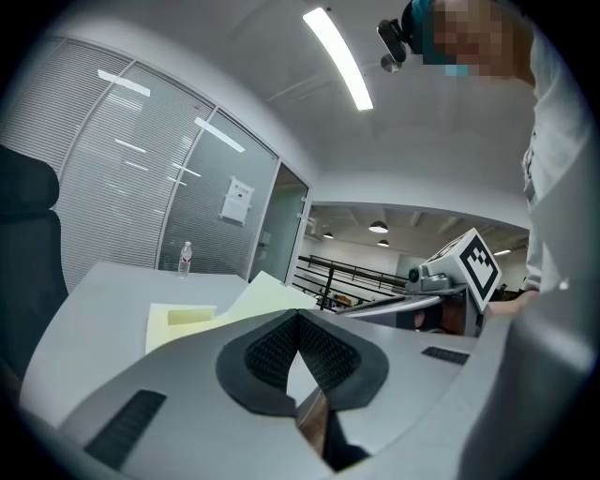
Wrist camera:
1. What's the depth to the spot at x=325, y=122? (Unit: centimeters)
209.9 centimeters.
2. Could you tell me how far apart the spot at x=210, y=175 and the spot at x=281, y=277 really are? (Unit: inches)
69.3 inches.
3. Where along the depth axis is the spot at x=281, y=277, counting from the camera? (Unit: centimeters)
229.7 centimeters.
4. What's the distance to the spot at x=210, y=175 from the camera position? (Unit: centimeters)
114.1 centimeters.
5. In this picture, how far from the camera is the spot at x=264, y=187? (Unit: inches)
65.0 inches.
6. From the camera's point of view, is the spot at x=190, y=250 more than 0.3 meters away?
Yes.
